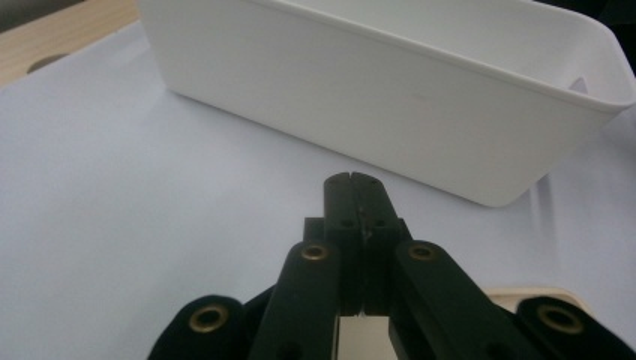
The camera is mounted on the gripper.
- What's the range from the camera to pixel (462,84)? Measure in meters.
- 0.153 m
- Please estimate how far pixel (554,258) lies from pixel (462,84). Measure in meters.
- 0.130 m
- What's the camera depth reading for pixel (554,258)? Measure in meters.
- 0.199 m
